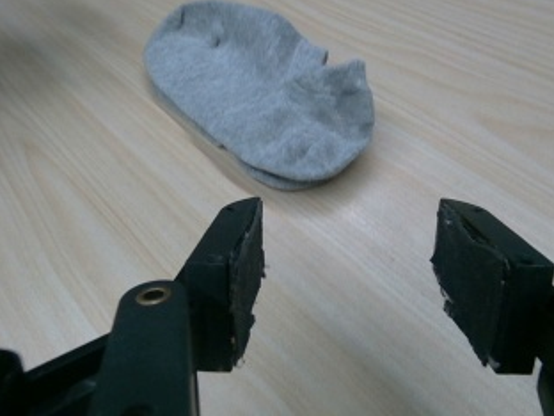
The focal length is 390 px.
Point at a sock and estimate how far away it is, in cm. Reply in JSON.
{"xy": [263, 88], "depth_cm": 20.9}
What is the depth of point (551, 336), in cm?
6.8
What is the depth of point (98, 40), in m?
0.274
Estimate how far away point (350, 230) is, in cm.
17.4
